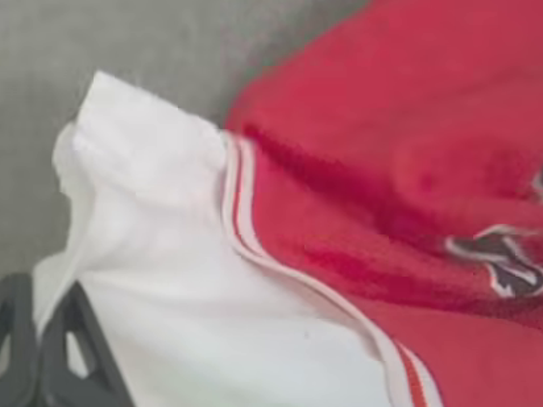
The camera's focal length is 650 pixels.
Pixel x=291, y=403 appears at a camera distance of 5.9 inches.
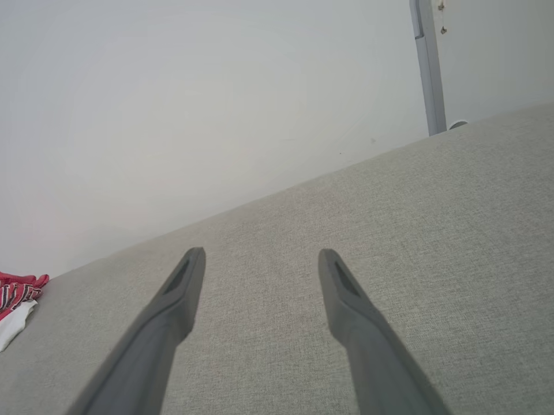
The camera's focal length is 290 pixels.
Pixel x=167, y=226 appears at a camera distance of 26.2 inches.
